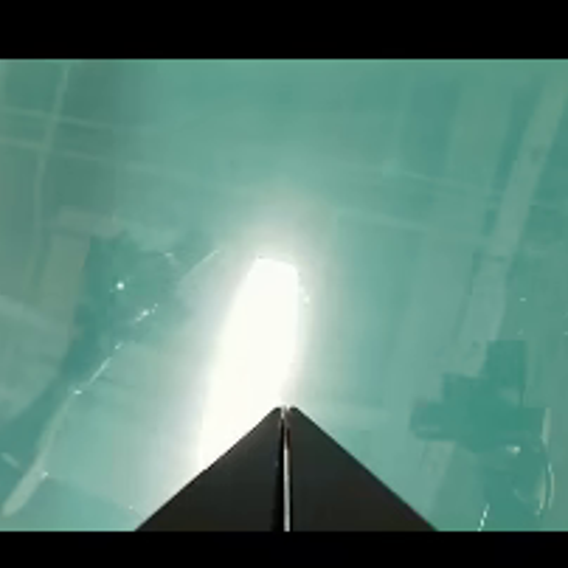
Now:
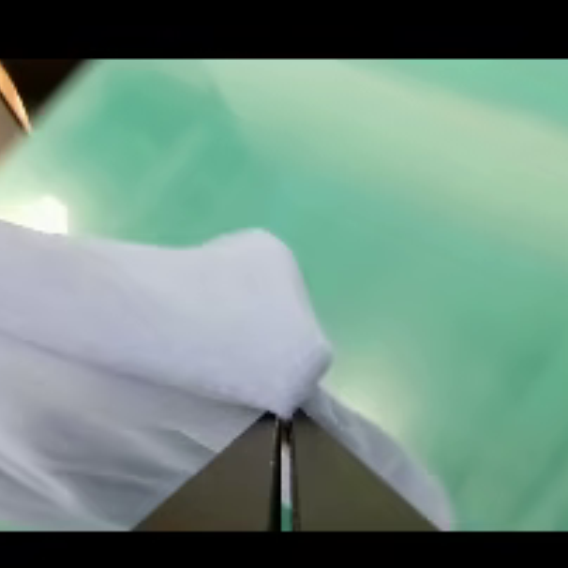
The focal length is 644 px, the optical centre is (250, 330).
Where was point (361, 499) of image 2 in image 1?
on the gripper
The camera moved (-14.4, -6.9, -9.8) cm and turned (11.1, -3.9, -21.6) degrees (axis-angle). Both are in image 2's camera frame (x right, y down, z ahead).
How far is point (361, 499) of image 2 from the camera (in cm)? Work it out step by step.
Match in image 1: it moves with the camera, so can't triangulate
Estimated depth ≈ 11.6 cm
